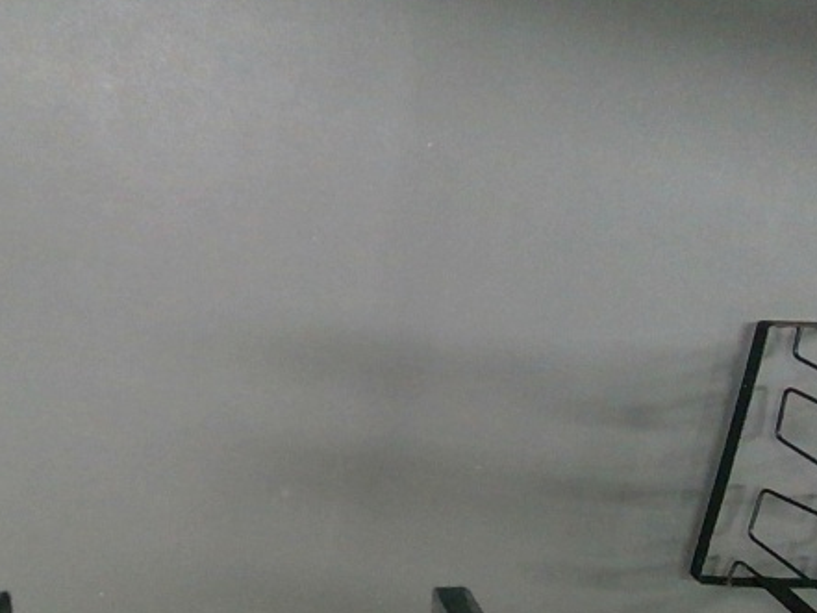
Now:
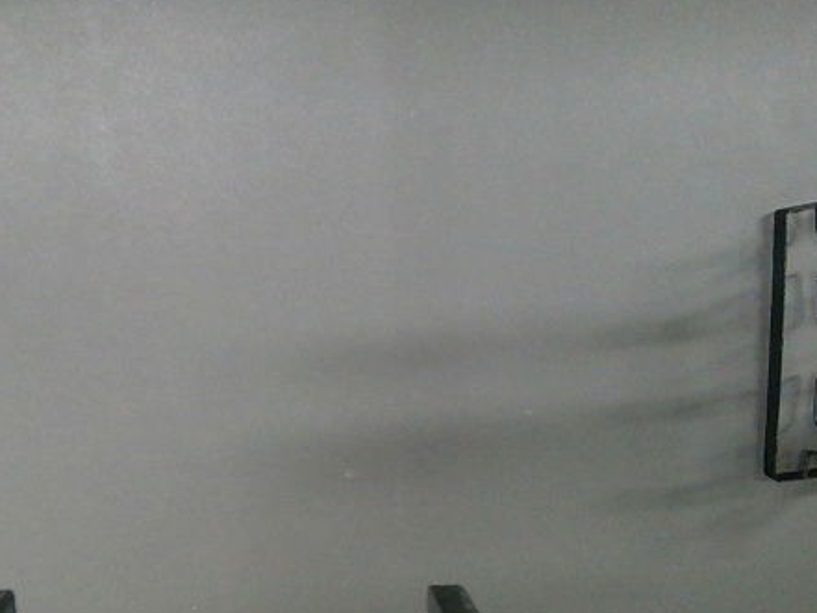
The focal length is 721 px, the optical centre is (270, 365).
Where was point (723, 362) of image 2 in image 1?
[676, 457]
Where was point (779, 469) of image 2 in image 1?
[704, 571]
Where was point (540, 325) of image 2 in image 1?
[508, 384]
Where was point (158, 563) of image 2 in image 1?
[74, 543]
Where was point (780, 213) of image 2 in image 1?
[763, 325]
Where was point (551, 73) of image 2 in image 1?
[575, 135]
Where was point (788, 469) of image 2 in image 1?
[713, 573]
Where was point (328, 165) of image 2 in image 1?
[333, 178]
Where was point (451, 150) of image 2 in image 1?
[459, 191]
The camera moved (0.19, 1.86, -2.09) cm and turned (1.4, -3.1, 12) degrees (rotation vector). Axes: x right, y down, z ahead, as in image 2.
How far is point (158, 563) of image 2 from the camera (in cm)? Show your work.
Match in image 1: (74, 543)
Lens distortion: small
With the camera's turn undone = (74, 543) rotated by (-1.4, 3.1, -12) degrees = (157, 592)
Parallax in y = 592 - 563 = 29 px
Pixels from centre = 592 - 365 = 227 px
Depth = (focal length · move down - pixels from centre · move ahead) / parallax = (721 · 1.86 - 227 · (-2.09)) / 29 = (1341.06 - (-474.43)) / 29 = 1815.49 / 29 = 62.6 cm
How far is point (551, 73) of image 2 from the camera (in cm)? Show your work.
Match in image 1: (575, 135)
Lens distortion: small
With the camera's turn undone = (575, 135) rotated by (-1.4, 3.1, -12) degrees = (565, 86)
Parallax in x = 565 - 551 = 14 px
Pixels from centre = 565 - 270 = 295 px
Depth = (focal length · move right - pixels from centre · move ahead) / parallax = (721 · 0.19 - 295 · (-2.09)) / 14 = (136.99 - (-616.55)) / 14 = 753.54 / 14 = 53.8 cm
